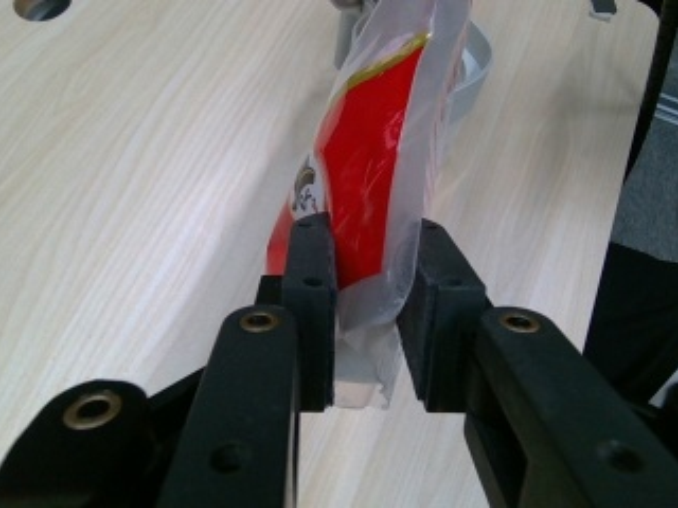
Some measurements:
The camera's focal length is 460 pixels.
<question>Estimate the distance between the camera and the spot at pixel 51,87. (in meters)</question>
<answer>0.368 m</answer>
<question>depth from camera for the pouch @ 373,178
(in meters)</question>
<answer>0.104 m</answer>
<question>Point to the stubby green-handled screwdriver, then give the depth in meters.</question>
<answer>I don't see any stubby green-handled screwdriver in this image.</answer>
